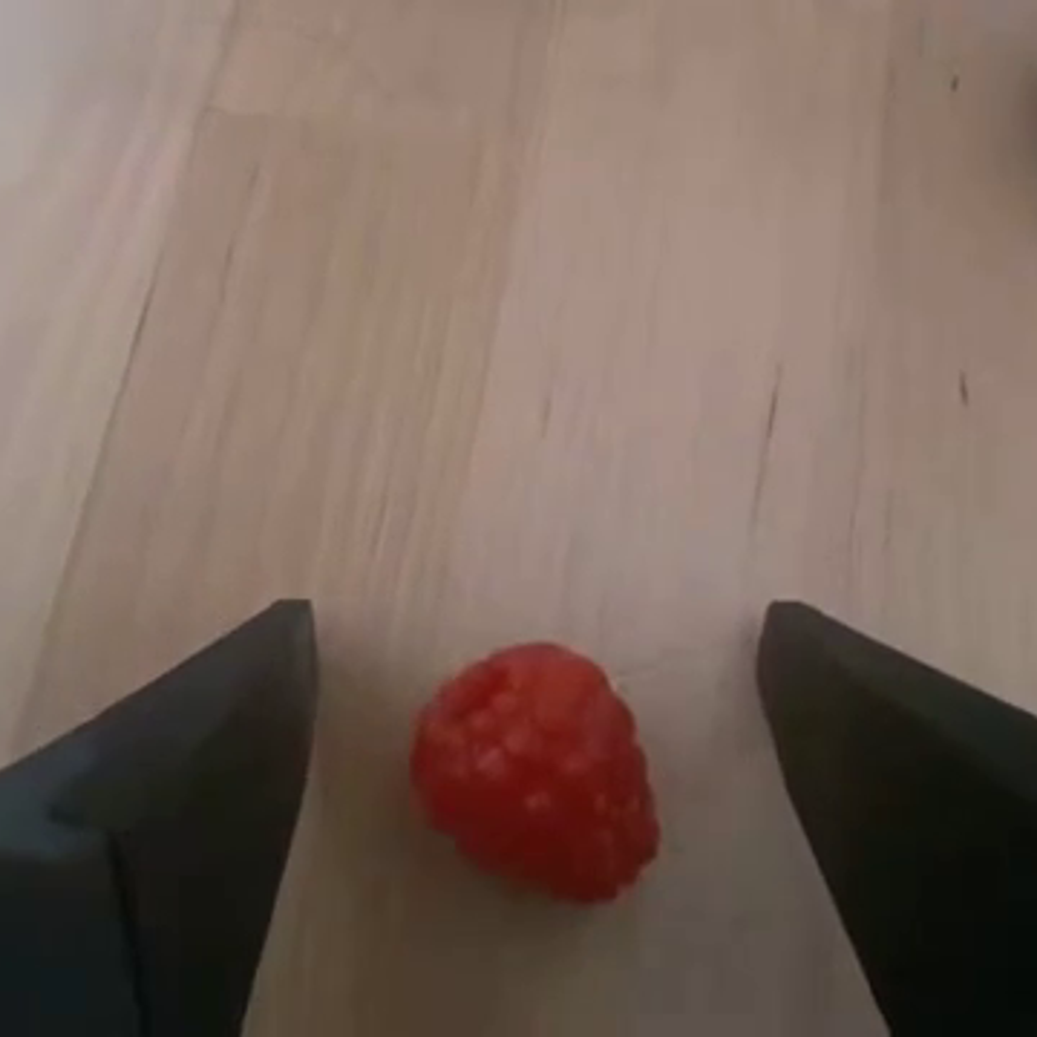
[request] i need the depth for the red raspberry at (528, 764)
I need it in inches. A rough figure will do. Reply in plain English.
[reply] From the lens, the red raspberry at (528, 764) is about 4 inches away.
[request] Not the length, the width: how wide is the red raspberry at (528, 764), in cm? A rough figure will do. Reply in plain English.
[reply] A gripper closing on the red raspberry at (528, 764) needs an opening of about 3 centimetres.
